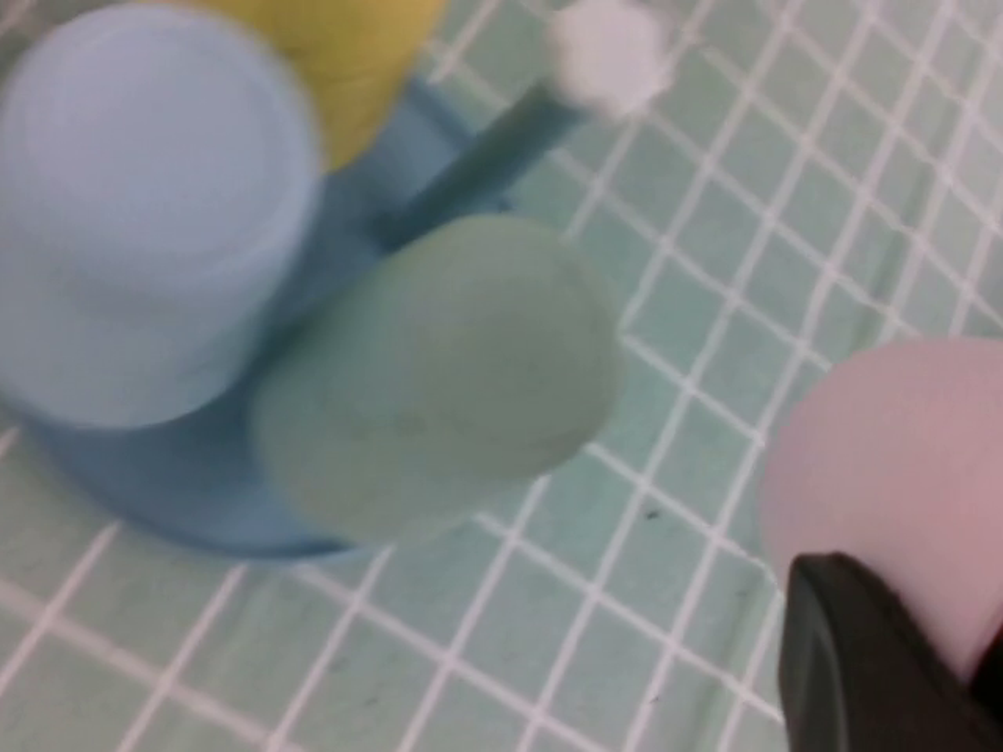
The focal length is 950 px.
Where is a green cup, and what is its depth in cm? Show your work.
Position in the image: (431, 378)
Endpoints: (371, 271), (502, 492)
Size in the image = sqrt((502 - 371)^2 + (492 - 271)^2) = 257 px
Physical size ≈ 5.6 cm
Depth = focal length * physical size / size in the image = 950 * 5.6 / 257 = 20.7 cm
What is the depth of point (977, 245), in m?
0.486
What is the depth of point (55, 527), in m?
0.283
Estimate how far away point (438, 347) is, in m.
0.194
